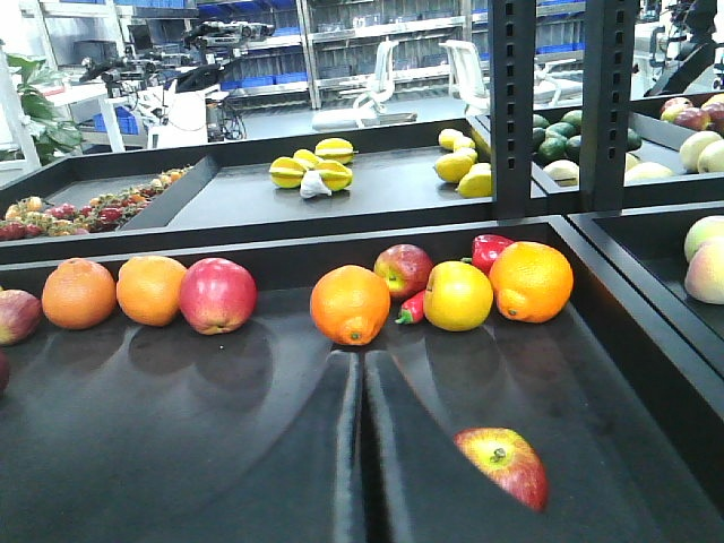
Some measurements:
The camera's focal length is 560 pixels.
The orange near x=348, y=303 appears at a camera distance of 63.8 centimetres.
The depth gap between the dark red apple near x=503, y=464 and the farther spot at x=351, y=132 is 115.3 centimetres.
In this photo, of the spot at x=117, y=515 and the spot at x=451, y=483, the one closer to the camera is the spot at x=451, y=483.
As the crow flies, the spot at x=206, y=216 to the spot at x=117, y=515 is 79.9 centimetres.
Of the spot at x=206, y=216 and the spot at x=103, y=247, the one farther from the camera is the spot at x=206, y=216.
